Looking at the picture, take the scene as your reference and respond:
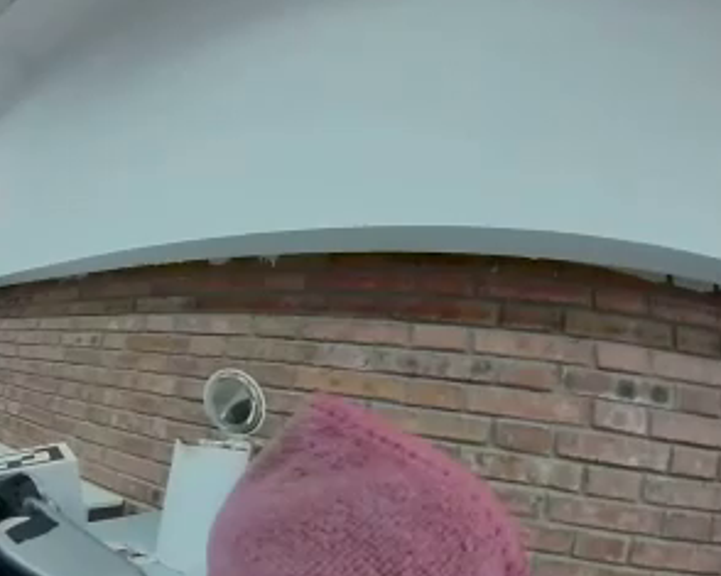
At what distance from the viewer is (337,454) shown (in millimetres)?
95

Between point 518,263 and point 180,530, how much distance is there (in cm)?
82.0

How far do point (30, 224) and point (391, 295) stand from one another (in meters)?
1.346

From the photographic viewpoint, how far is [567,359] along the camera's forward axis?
0.703 metres

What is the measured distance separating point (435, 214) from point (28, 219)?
4.746ft

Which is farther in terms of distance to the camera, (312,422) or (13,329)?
(13,329)

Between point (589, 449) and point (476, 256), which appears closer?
point (589, 449)

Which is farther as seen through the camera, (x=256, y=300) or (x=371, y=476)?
(x=256, y=300)

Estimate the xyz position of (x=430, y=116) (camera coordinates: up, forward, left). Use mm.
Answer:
(369, 834, -157)

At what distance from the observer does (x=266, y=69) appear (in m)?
1.030

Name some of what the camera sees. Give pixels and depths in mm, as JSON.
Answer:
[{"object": "pink cloth", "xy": [344, 545], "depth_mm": 69}]

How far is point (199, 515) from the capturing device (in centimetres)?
45.6

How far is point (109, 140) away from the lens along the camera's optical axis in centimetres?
111.4

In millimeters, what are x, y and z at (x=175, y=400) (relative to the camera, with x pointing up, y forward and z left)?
(-269, 814, 459)

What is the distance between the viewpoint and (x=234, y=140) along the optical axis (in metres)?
0.934

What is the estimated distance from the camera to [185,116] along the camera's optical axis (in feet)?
3.406

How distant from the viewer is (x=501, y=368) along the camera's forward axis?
71.6 cm

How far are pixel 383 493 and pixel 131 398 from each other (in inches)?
39.87
